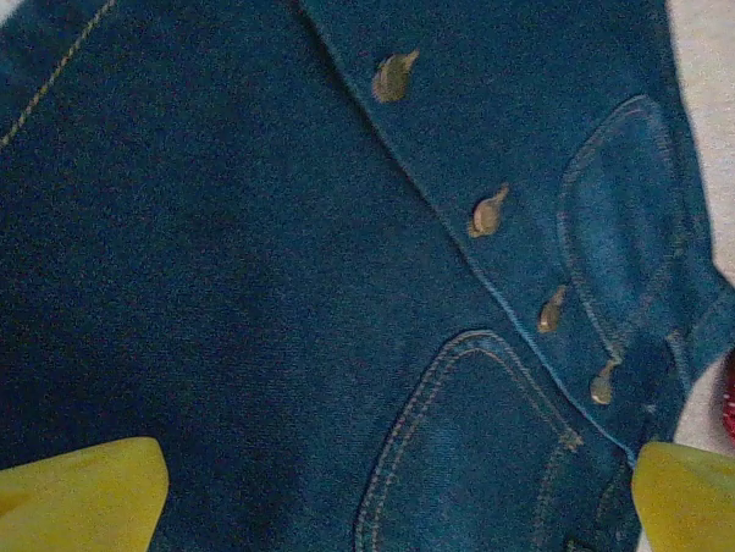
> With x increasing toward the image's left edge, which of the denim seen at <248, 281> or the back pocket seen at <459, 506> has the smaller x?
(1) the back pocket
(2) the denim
(1)
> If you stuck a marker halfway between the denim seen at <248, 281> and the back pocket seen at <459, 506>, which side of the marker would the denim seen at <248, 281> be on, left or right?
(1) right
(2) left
(2)
